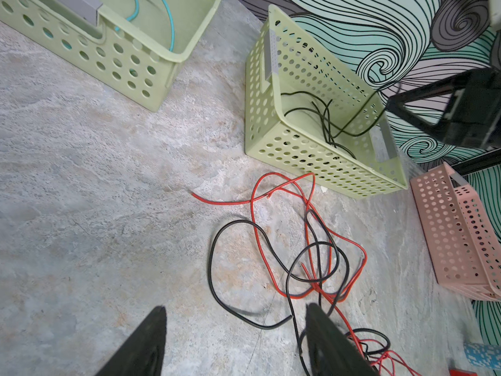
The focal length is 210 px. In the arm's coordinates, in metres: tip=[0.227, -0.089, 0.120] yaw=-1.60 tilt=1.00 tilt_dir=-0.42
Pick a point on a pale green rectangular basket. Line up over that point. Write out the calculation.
Pale green rectangular basket: at (291, 64)
Where the gripper would land: (169, 303)
Gap right in the picture ≈ 0.164 m
Gap up in the picture ≈ 0.361 m
Picture right, in the arm's axes = (cos(yaw), sin(yaw)) = (cos(-1.60), sin(-1.60)) = (-0.029, -1.000)
Picture up, in the arm's axes = (-sin(yaw), cos(yaw)) = (1.000, -0.029)
Move = gap right × picture right + gap up × picture up = 0.164 × (-0.029, -1.000) + 0.361 × (1.000, -0.029) = (0.356, -0.174) m
Goal = tip + move = (0.227, -0.089) + (0.356, -0.174) = (0.583, -0.263) m
Distance to move = √(0.356² + (-0.174)²) = 0.396 m
Lined up already (within 0.02 m)? 0.396 ≥ 0.02, so no
